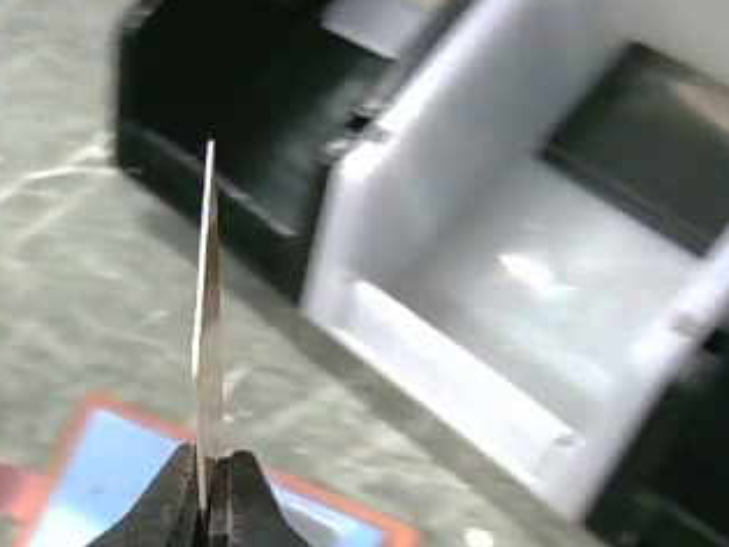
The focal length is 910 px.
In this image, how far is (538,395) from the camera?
338 mm

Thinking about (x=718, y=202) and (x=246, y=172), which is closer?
(x=718, y=202)

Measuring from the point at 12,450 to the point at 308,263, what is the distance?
6.55 inches

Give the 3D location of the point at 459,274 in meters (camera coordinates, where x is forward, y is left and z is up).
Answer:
(0.364, -0.036, -0.001)

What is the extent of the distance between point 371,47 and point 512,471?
20.4cm

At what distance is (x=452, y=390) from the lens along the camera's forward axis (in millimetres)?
306

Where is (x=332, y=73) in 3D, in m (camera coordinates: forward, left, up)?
(0.413, 0.015, 0.088)

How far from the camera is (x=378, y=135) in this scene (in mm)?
308

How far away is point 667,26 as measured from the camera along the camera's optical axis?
0.361 metres

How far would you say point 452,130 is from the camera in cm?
32.9

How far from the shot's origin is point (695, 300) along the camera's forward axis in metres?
0.261

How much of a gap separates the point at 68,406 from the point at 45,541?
0.060 meters

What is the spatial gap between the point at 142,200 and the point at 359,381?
0.141 metres

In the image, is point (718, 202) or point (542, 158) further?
point (542, 158)

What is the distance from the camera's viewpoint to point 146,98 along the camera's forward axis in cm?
37.8

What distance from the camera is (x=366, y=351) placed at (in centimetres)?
32.4

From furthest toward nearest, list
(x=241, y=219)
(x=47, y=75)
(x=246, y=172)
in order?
(x=47, y=75), (x=246, y=172), (x=241, y=219)

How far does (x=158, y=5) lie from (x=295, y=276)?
0.401 ft

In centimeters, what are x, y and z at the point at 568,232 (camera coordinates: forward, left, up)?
(36.0, -7.6, 1.5)

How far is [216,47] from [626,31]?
0.541 ft

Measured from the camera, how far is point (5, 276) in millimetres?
423

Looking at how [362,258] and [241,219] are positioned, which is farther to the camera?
[241,219]

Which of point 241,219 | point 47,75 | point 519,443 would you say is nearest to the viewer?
point 519,443
